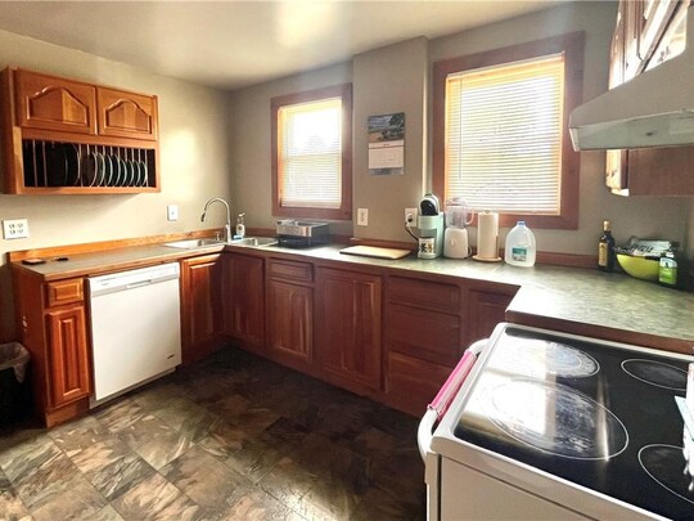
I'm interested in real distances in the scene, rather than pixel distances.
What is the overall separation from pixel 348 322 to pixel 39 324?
1.74 metres

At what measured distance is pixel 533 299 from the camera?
1.51 meters

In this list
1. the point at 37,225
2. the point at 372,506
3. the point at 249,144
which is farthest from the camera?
the point at 249,144

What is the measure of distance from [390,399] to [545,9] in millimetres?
2384

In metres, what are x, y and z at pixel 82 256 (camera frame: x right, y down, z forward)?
(-1.78, -0.03, 2.61)

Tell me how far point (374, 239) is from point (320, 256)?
0.48 m

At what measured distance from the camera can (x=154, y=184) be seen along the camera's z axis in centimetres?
288

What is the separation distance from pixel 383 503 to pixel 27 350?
221cm

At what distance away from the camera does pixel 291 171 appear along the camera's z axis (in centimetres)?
338

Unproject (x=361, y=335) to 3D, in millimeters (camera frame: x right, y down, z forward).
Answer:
(93, 467, 2413)

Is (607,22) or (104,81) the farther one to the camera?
(104,81)

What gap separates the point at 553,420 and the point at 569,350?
0.41 metres

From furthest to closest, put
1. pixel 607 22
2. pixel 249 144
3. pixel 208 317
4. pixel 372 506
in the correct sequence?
pixel 249 144
pixel 208 317
pixel 607 22
pixel 372 506

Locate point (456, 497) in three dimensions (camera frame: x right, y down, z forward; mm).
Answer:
(208, 447, 727)

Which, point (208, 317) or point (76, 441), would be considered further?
point (208, 317)

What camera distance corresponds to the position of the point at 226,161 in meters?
3.73

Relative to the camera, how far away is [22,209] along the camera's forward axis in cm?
244

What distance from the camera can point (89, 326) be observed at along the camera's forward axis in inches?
89.1

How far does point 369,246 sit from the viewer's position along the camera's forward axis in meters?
2.83

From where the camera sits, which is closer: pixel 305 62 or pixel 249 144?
pixel 305 62

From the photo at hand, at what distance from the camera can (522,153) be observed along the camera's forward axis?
7.49 ft

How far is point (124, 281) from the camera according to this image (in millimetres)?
2400

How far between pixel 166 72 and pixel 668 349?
3.56m
